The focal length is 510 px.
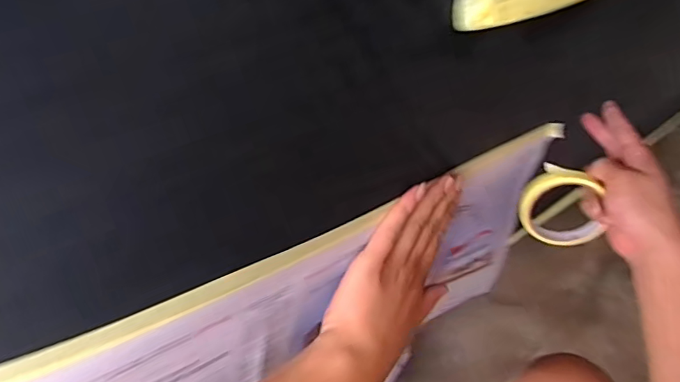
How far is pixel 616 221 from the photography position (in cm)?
48.5

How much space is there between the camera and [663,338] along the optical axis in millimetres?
450

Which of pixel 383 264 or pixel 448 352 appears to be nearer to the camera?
pixel 383 264

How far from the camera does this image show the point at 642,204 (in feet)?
1.536

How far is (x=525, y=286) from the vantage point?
1.174 meters

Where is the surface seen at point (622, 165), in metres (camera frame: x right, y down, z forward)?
(0.281, -0.025, 0.507)

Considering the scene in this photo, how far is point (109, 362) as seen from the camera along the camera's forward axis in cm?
29.6

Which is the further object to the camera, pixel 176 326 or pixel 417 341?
pixel 417 341

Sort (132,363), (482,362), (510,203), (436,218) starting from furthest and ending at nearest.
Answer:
(482,362) > (510,203) > (436,218) > (132,363)

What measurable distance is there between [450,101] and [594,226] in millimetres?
262

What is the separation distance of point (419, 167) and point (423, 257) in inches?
3.04

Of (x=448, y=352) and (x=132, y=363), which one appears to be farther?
(x=448, y=352)

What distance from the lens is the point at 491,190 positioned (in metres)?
0.566

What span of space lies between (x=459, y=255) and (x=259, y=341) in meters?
0.279

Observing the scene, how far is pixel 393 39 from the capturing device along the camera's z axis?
1.080 ft

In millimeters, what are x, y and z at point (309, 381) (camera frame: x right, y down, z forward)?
(-21, 130, 348)

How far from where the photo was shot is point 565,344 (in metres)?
1.061

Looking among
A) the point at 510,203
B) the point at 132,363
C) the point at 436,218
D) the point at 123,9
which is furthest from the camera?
the point at 510,203

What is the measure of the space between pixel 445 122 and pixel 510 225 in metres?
0.253

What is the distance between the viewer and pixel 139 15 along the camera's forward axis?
375 mm

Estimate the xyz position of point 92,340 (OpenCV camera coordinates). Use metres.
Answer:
(-0.139, 0.084, 0.286)
